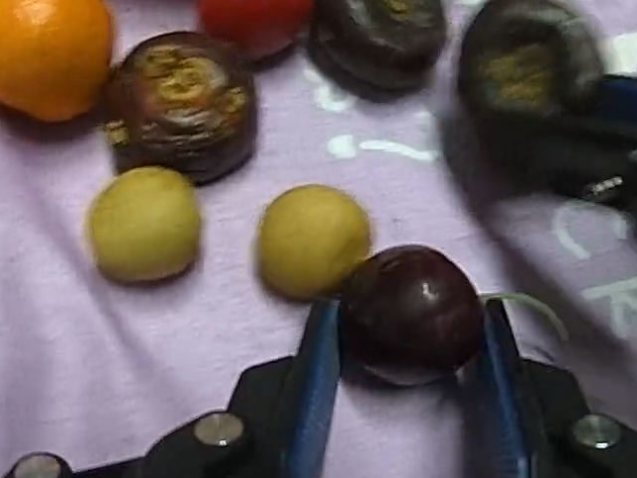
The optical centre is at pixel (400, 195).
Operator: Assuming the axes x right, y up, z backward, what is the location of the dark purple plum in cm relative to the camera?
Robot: (0.2, -2.7, -10.7)
